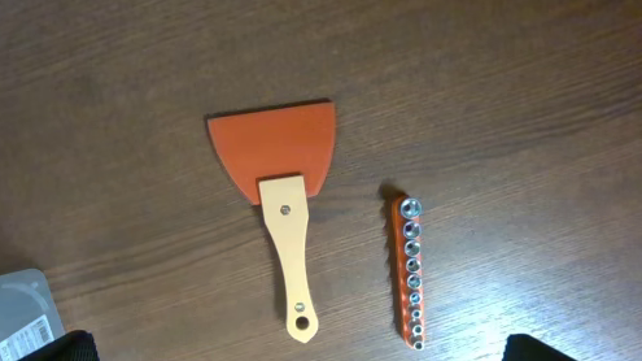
Less than 50 centimeters between the lens and the spot at (42, 327)? (Y/N)

Y.

Less than 10 centimeters between the lens and the spot at (78, 16)? (Y/N)

N.

Less than 60 centimeters between the lens and the spot at (621, 90)? (Y/N)

Y.

